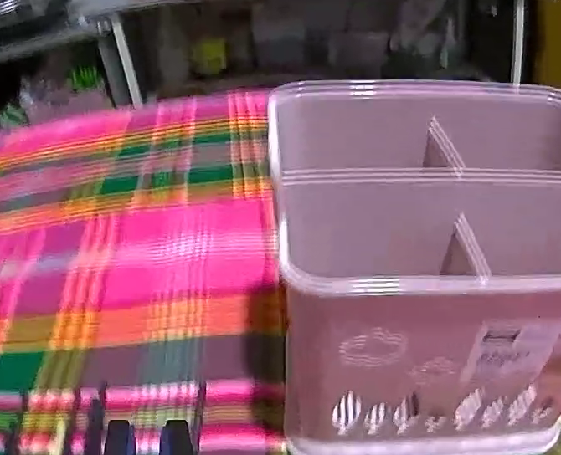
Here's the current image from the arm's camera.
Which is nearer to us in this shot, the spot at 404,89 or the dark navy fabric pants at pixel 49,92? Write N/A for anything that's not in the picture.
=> N/A
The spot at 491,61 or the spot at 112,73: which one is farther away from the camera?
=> the spot at 491,61
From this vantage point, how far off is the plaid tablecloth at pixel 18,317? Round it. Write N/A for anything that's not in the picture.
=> 31 centimetres
